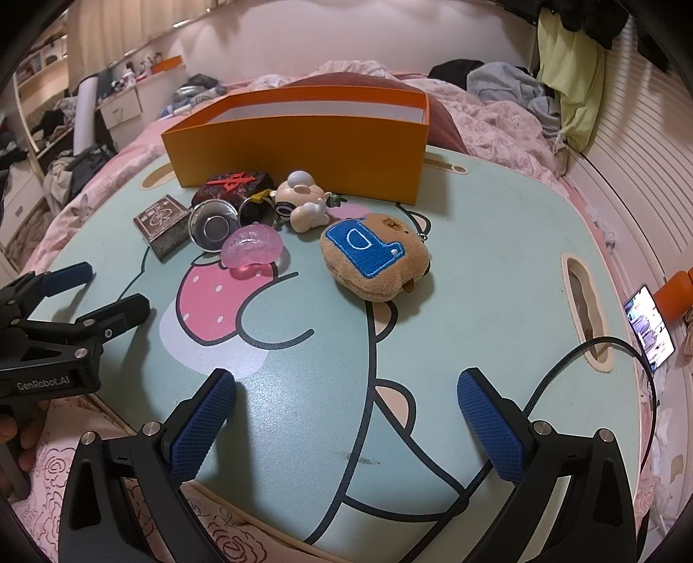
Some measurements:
(1) Quick one: depth of the spot at [430, 158]?
1) 17.2 centimeters
2) 24.8 centimeters
Solution: 2
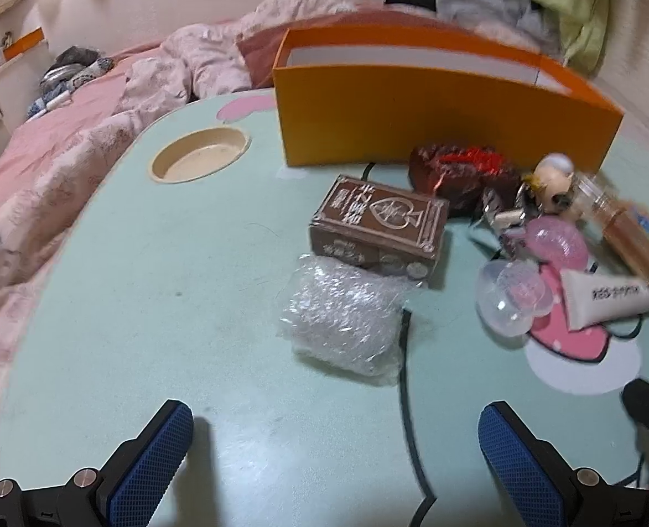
(2) Quick one: depth of the spot at [352, 411]?
1) 11.1 centimeters
2) 5.1 centimeters
Solution: 1
